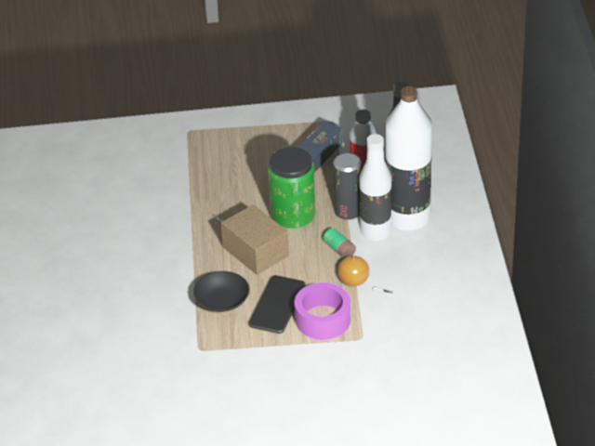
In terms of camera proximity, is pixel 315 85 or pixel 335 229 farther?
pixel 315 85

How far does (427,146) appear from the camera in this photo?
4095 mm

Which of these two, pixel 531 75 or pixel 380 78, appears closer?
pixel 531 75

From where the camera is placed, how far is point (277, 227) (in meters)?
4.14

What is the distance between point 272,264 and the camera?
4.15m

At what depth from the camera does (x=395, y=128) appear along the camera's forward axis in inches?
160.10

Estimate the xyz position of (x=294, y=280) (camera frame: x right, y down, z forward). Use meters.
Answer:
(-0.006, 0.109, 4.110)

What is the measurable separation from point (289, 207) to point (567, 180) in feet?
1.78

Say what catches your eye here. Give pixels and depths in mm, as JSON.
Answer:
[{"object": "bowl", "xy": [221, 291], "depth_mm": 4099}, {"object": "bottle", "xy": [409, 162], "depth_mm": 4100}]

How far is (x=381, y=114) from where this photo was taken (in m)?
4.48

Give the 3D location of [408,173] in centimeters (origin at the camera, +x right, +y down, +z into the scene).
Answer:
(21.1, -9.5, 411.9)

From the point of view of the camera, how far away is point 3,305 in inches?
161.17

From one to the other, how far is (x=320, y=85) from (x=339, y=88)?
5.5 cm

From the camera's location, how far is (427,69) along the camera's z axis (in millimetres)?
5961

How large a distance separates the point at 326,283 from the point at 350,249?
0.438ft

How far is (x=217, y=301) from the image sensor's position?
4079 mm

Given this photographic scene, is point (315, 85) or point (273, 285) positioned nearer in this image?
point (273, 285)

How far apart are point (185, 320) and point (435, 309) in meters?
0.47
